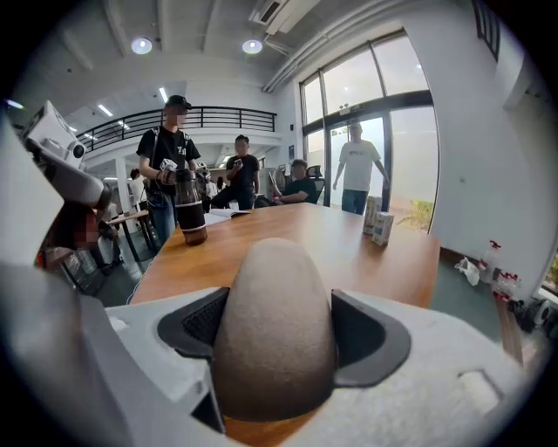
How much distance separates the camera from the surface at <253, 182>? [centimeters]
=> 187.5 cm.
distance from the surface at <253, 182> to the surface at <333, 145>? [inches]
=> 98.0 in.
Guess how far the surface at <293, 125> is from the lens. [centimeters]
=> 334.4 cm.
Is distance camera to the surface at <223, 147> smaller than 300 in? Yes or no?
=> Yes.
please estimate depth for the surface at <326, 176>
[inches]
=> 127.4 in.
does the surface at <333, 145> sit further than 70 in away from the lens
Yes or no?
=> Yes.
